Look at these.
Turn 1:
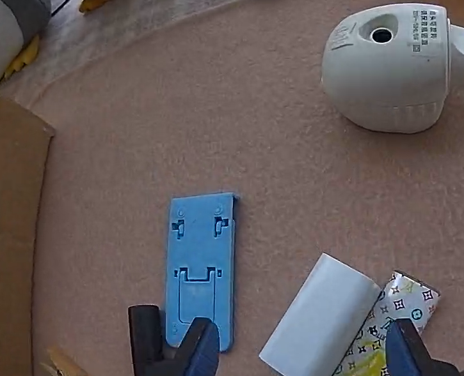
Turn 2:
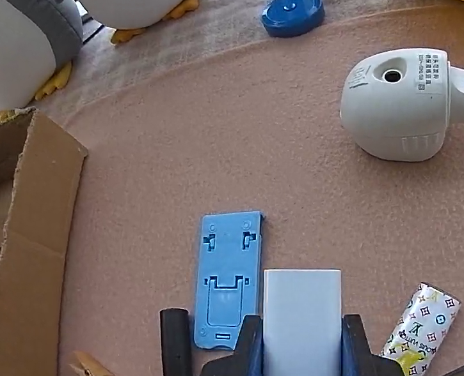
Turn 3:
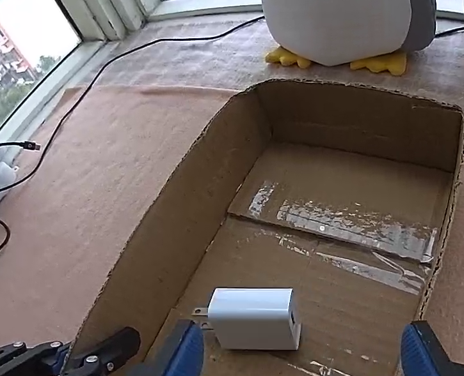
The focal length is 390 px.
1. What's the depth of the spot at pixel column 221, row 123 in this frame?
about 11.3 in
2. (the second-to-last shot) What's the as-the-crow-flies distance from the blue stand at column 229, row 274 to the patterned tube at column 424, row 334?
about 4.2 in
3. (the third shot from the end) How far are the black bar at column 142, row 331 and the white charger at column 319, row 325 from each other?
about 3.7 in
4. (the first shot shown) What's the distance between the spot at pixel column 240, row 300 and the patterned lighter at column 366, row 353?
about 2.5 in
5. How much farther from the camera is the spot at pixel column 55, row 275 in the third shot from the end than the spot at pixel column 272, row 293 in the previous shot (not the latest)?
5.2 in
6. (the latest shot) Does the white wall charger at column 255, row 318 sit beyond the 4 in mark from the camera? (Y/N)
Y
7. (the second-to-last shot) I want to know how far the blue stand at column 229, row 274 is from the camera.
about 8.3 in
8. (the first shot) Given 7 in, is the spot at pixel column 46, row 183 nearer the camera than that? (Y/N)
N
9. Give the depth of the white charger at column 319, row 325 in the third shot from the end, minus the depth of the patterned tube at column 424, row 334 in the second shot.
-0.8 in
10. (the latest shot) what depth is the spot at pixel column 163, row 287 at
about 10.2 in
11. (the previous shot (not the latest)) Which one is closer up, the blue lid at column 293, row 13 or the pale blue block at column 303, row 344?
the pale blue block
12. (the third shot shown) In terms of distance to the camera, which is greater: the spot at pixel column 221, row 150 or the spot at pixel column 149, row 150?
the spot at pixel column 149, row 150
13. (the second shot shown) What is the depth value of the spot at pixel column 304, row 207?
about 8.5 in
